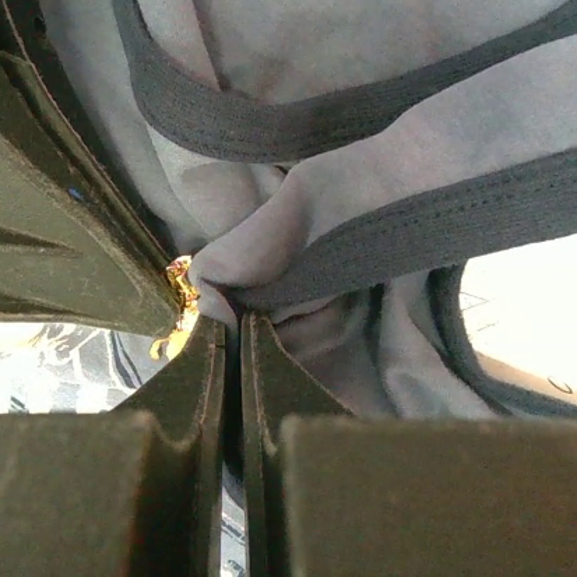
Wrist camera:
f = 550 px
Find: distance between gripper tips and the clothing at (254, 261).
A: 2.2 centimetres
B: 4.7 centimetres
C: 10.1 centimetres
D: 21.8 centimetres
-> A
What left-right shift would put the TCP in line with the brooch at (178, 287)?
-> 1.6 centimetres left
